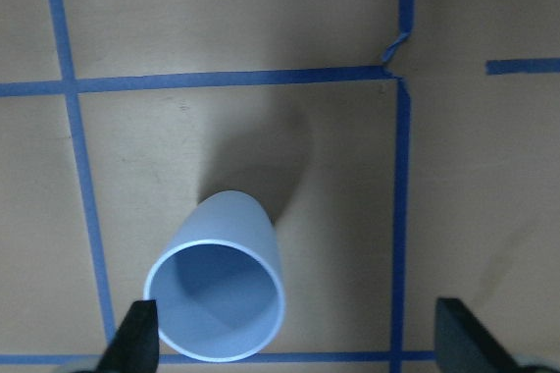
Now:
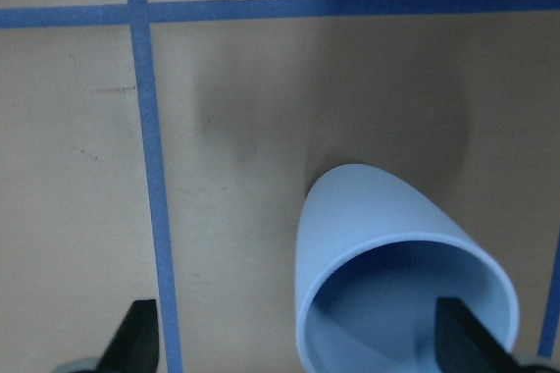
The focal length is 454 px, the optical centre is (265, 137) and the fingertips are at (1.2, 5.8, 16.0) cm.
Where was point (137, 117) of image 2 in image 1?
[73, 157]
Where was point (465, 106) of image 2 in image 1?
[310, 148]
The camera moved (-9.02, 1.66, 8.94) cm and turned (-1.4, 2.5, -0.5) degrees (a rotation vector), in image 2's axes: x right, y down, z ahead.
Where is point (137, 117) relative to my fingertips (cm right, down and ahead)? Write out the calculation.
Match in image 1: (73, 157)
Lens distortion: small
With the camera's turn undone = (73, 157) rotated by (1.4, -2.5, 0.5) degrees = (49, 144)
Parallax in x = 49 - 137 = -88 px
Pixels from centre = 49 - 265 = -216 px
Depth = (focal length * move right - pixels from centre * move ahead) / parallax = (454 * (-9.02) - (-216) * 8.94) / (-88) = (-4095.08 - (-1931.04)) / (-88) = -2164.04 / (-88) = 24.6 cm
Right of the camera = (x - centre x) * depth / focal length = (137 - 265) * 24.6 / 454 = -6.9 cm
Down from the camera = (y - centre y) * depth / focal length = (117 - 137) * 24.6 / 454 = -1.1 cm
Offset = (right, down, depth) - fingertips = (-6.9, -1.1, 24.6) - (1.2, 5.8, 16.0) = (-8.1, -6.9, 8.6) cm
Would the fingertips close on that exact spot? no
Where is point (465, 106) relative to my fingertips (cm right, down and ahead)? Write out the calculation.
Match in image 1: (310, 148)
Lens distortion: small
With the camera's turn undone = (310, 148) rotated by (1.4, -2.5, 0.5) degrees = (290, 137)
Parallax in x = 290 - 465 = -175 px
Pixels from centre = 290 - 265 = 25 px
Depth = (focal length * move right - pixels from centre * move ahead) / parallax = (454 * (-9.02) - 25 * 8.94) / (-175) = (-4095.08 - 223.5) / (-175) = -4318.58 / (-175) = 24.7 cm
Right of the camera = (x - centre x) * depth / focal length = (465 - 265) * 24.7 / 454 = 10.9 cm
Down from the camera = (y - centre y) * depth / focal length = (106 - 137) * 24.7 / 454 = -1.7 cm
Offset = (right, down, depth) - fingertips = (10.9, -1.7, 24.7) - (1.2, 5.8, 16.0) = (9.7, -7.5, 8.7) cm
Would the fingertips close on that exact spot? no
